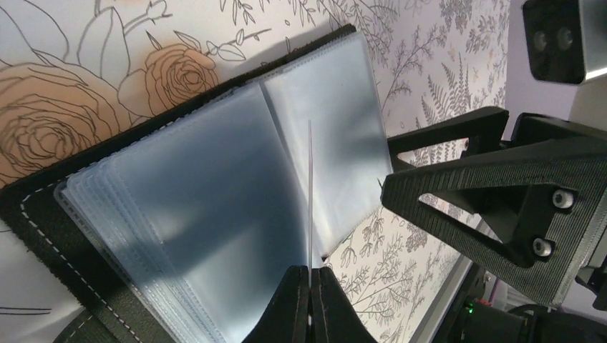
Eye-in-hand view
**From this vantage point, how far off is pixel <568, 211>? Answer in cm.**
11.4

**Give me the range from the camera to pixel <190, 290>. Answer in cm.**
10.2

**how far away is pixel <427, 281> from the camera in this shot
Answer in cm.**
30.5

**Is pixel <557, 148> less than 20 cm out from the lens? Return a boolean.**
True

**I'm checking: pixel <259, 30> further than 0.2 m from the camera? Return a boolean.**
False

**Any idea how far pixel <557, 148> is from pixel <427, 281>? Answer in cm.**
22.7

